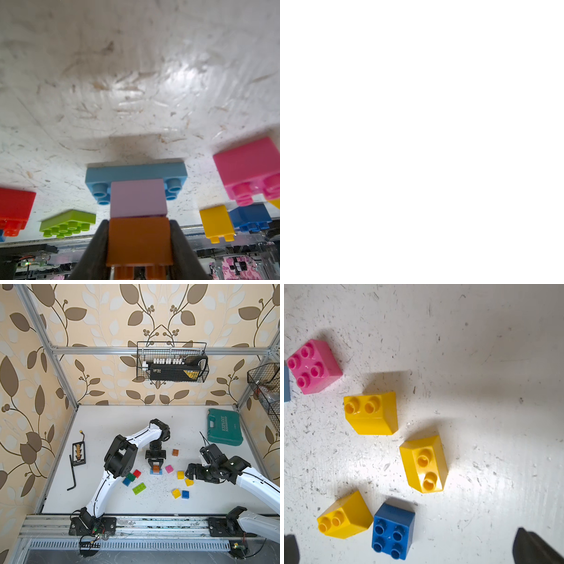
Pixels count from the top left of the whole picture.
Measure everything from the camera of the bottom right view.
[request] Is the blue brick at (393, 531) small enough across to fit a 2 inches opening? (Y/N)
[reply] Y
